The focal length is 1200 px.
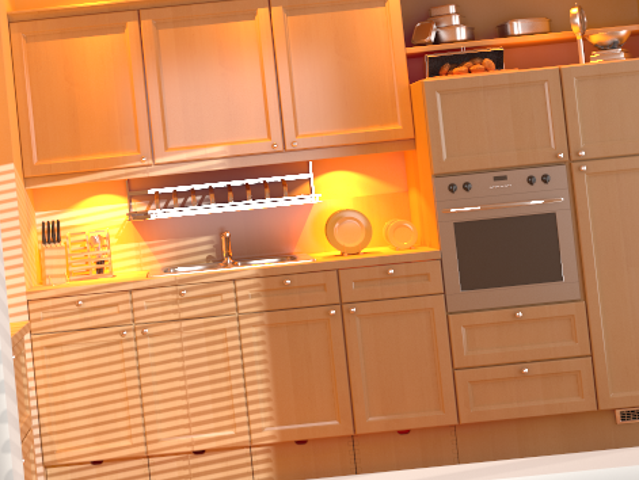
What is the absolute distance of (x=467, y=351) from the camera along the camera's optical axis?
5360 millimetres

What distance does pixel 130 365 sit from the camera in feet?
17.0

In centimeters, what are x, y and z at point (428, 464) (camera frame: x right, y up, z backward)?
(46, -97, -545)

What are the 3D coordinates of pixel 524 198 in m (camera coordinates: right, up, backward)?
(0.88, 0.18, -5.36)

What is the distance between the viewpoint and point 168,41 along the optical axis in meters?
5.42

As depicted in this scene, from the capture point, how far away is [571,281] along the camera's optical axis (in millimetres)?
5395

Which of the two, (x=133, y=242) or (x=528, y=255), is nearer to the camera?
(x=528, y=255)

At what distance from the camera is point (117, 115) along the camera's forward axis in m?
5.41

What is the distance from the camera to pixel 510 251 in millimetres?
5360

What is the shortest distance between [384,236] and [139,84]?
1.34m

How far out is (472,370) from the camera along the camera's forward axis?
211 inches

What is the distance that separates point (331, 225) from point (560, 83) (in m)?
1.18

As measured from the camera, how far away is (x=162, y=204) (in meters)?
5.77

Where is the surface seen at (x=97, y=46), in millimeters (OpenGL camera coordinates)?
(-1011, 881, -5382)

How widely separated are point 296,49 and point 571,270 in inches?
61.0

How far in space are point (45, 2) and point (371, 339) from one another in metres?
2.23

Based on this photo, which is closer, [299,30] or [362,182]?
[299,30]

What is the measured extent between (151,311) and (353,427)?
1007 millimetres

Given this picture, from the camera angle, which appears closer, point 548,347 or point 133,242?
point 548,347

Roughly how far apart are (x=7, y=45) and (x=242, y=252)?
1.50m

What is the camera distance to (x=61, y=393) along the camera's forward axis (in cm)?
517
